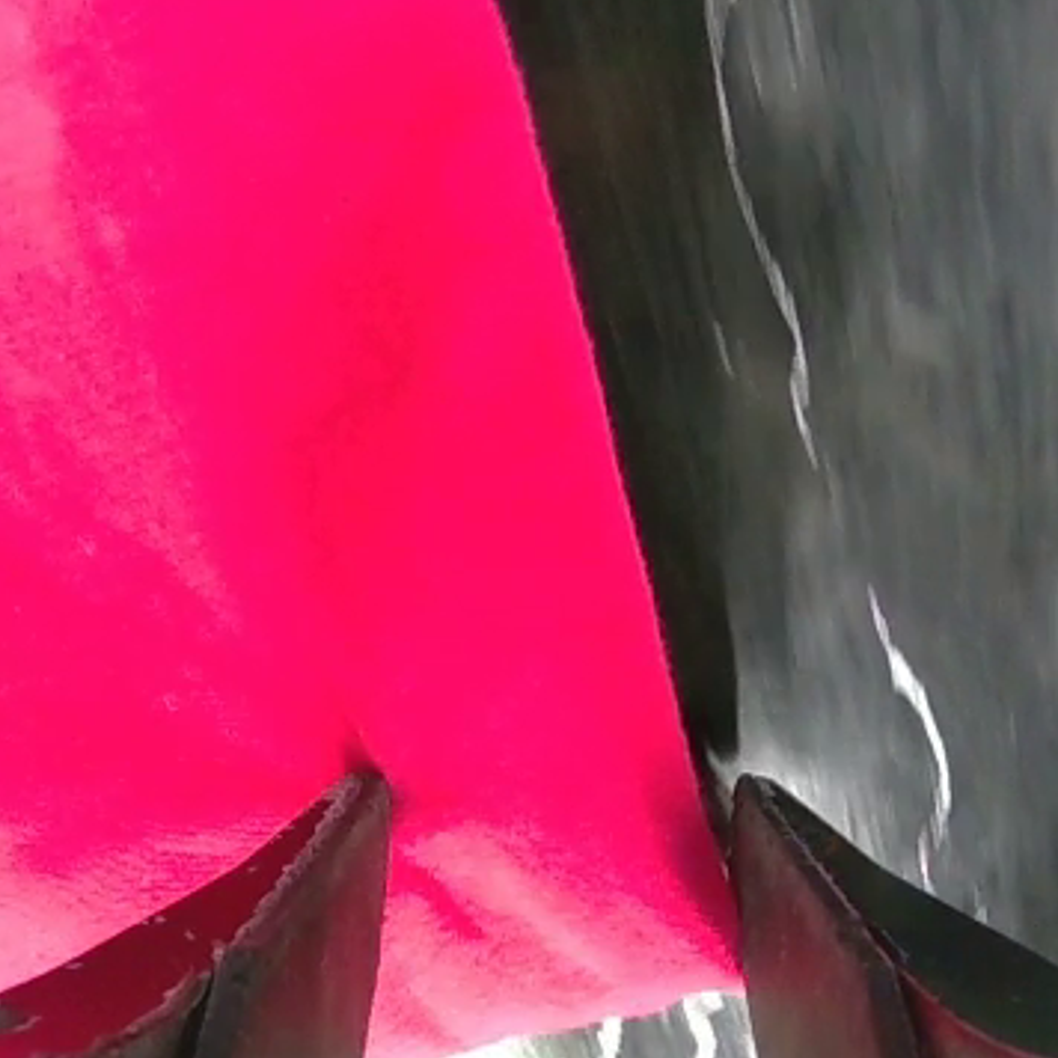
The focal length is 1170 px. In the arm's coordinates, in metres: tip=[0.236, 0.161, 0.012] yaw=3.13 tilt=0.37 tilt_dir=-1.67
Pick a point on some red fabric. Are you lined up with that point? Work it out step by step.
Red fabric: at (114, 465)
Going straight down, the gripper lands at: (556, 804)
Offset right in the image: about -0.048 m
Offset up in the image: about 0.046 m
Image right, in the arm's axes = (cos(yaw), sin(yaw)) = (cos(3.13), sin(3.13)) = (-1.000, 0.012)
Image up, in the arm's axes = (-sin(yaw), cos(yaw)) = (-0.012, -1.000)
Move = offset right * image right + offset up * image up = -0.048 * (-1.000, 0.012) + 0.046 * (-0.012, -1.000) = (0.047, -0.047) m
Goal = tip + move = (0.236, 0.161) + (0.047, -0.047) = (0.283, 0.114) m
Distance to move = sqrt(0.047^2 + (-0.047)^2) = 0.066 m
Lined up (within 0.02 m)? 0.066 >= 0.02, so no
